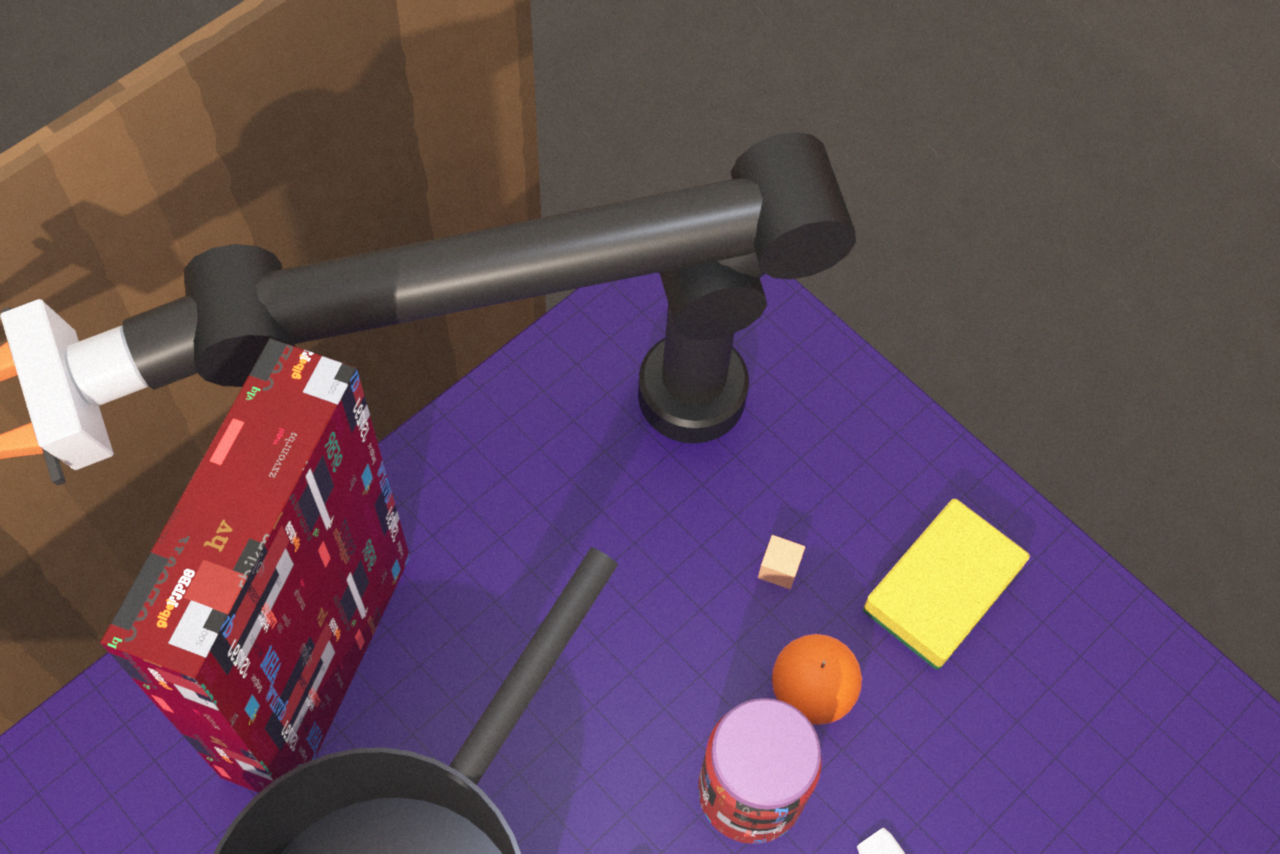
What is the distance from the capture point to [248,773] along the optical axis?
1001 millimetres

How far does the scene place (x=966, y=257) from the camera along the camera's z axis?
212.0 centimetres

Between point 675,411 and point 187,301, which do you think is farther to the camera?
point 675,411

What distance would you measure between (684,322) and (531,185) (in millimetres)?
585

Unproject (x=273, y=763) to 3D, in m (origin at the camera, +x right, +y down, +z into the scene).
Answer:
(-0.236, 0.217, 0.979)

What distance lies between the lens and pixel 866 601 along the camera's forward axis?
1119 millimetres

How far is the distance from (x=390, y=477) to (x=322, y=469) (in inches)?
11.45

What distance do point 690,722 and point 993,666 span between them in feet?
0.748

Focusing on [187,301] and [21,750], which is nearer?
[187,301]

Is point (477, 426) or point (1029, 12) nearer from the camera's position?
point (477, 426)

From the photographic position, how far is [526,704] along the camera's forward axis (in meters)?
0.973

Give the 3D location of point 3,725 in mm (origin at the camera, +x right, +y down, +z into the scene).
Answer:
(-650, 305, 1551)

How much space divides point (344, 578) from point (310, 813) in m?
0.168

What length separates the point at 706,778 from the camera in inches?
39.35

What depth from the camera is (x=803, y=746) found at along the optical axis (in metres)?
0.974

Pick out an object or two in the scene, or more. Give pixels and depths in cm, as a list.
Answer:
- box [268, 572]: 85.0 cm
- sponge [945, 583]: 111.6 cm

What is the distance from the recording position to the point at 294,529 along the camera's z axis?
86.8 cm

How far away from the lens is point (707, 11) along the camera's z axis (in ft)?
7.571
